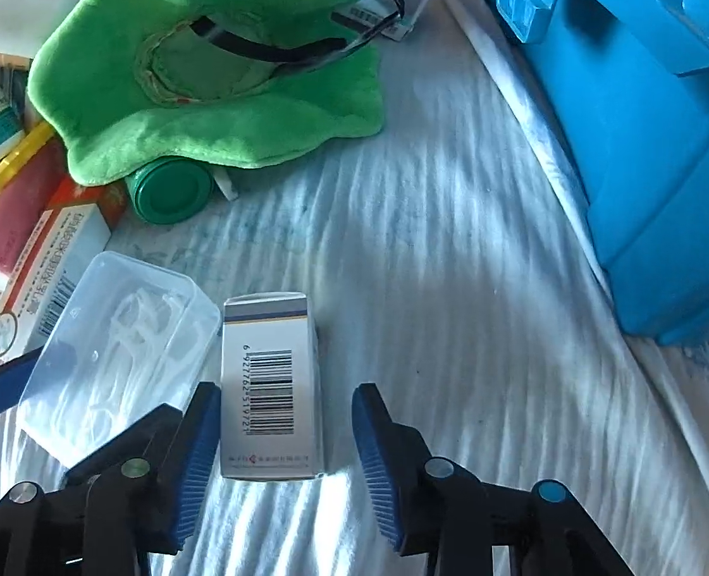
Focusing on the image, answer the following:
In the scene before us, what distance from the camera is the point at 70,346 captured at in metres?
0.129

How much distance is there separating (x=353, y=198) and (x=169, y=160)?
0.278ft

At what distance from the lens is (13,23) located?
9.7 cm

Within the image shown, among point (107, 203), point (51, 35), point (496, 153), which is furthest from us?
point (496, 153)

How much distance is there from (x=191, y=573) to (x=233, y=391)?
0.078 m

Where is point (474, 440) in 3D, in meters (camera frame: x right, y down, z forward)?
(0.045, 0.055, 0.131)

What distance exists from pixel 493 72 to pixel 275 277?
0.622ft

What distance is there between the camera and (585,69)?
0.140 m

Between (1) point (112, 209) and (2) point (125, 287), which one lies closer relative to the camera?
(2) point (125, 287)

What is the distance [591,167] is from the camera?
162 millimetres

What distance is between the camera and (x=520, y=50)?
0.233m

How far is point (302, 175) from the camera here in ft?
0.606

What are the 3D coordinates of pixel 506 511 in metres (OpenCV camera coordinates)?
(0.035, 0.048, 0.071)

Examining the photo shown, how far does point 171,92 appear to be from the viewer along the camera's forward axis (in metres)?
0.176

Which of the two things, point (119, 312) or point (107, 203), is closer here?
point (119, 312)

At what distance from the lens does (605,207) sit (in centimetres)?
14.8

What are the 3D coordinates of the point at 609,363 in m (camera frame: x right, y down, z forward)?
(0.111, 0.031, 0.139)

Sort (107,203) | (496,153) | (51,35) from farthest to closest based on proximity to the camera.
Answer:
1. (496,153)
2. (107,203)
3. (51,35)

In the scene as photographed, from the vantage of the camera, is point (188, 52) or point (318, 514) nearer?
point (318, 514)

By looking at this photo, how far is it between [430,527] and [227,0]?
211 millimetres

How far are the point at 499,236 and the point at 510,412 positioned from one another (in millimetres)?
76

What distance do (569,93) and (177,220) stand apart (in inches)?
8.50

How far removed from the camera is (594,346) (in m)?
0.143
